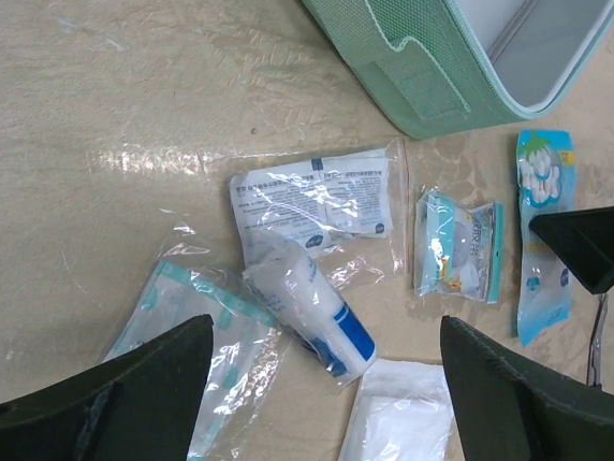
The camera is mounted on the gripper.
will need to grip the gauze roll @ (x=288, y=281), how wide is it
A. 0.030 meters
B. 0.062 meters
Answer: A
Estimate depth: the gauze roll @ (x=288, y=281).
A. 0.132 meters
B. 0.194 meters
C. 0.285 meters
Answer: B
